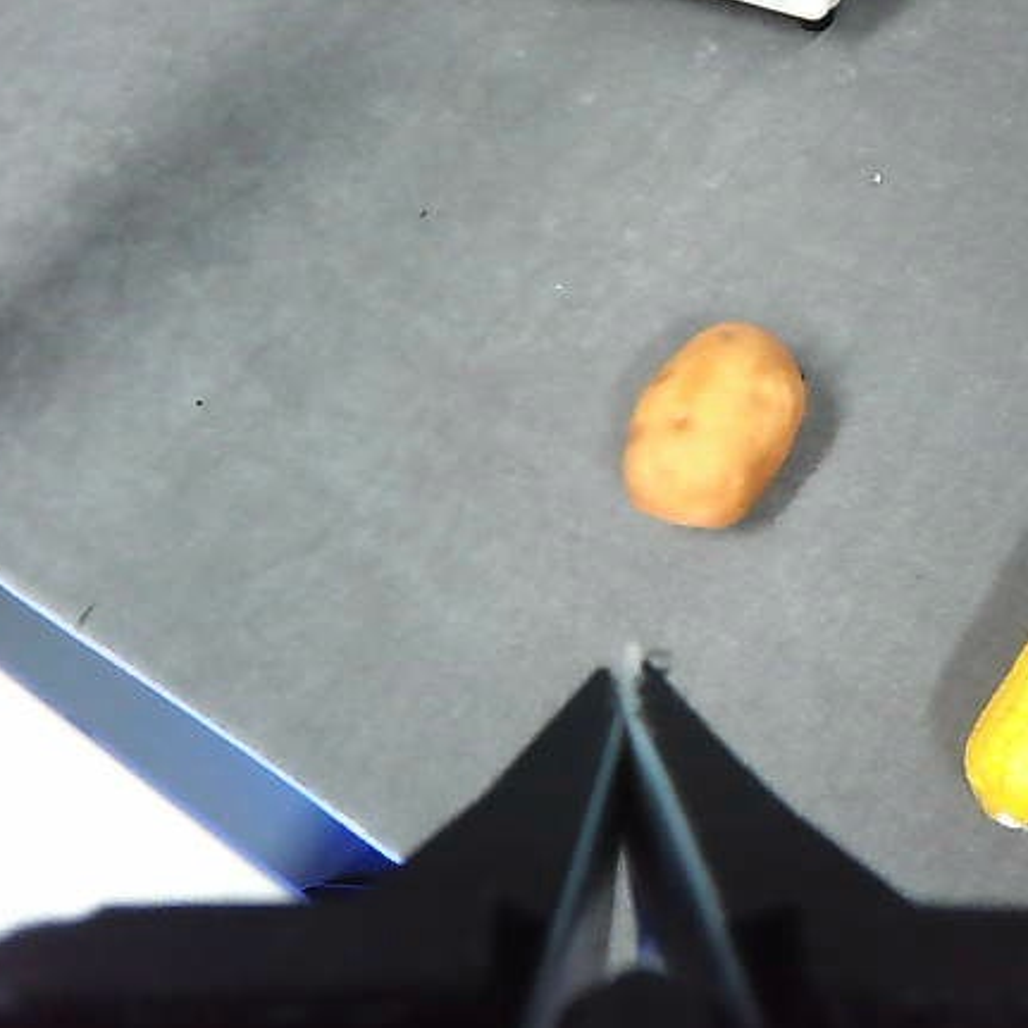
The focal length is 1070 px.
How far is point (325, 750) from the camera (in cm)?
43.1
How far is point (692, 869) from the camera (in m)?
0.09
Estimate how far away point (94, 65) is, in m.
0.64
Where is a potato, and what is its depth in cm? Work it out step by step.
Location: (714, 428)
Edges: (668, 517), (762, 330)
Size in pixels = √((762 - 668)² + (517 - 330)²) = 209 px
Physical size ≈ 8.6 cm
Depth = focal length · physical size / size in pixels = 1070 · 8.6 / 209 = 44.0 cm
